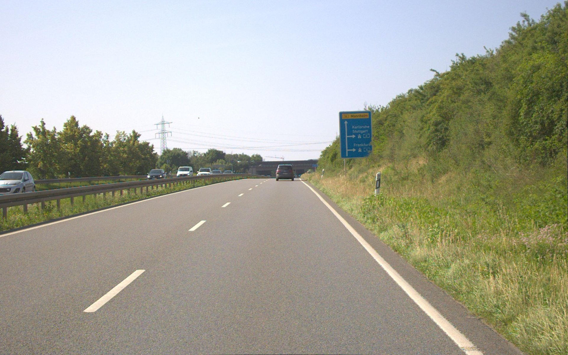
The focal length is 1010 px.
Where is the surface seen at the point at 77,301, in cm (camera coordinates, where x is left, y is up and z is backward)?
(221, -137, -1096)

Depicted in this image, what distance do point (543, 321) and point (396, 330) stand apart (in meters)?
1.36

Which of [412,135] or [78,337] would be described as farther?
[412,135]

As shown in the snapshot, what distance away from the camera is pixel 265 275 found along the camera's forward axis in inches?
537

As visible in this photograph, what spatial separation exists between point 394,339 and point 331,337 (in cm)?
55

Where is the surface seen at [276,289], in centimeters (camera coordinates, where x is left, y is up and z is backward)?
(7, -138, -1219)

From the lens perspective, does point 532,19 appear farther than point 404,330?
Yes

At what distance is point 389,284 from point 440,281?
2.25 ft

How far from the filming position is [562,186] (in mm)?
21501

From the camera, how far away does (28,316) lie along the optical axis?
9.87 m

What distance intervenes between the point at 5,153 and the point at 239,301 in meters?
69.0

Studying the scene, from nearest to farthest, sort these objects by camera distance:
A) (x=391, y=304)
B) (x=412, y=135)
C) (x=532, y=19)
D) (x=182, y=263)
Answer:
(x=391, y=304), (x=182, y=263), (x=532, y=19), (x=412, y=135)

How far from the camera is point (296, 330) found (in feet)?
30.3

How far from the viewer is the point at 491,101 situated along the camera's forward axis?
31.6 meters

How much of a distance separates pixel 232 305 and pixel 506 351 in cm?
339

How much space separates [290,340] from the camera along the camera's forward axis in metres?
8.66

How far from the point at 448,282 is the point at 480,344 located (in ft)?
13.5

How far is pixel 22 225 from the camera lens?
23.6 meters

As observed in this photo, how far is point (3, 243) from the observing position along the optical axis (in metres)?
18.4

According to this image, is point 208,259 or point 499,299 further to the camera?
point 208,259

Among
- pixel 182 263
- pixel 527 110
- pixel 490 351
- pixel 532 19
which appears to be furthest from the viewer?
pixel 532 19

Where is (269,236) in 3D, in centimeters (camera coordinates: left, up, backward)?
(26, -124, -2034)

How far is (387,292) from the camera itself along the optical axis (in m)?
12.1
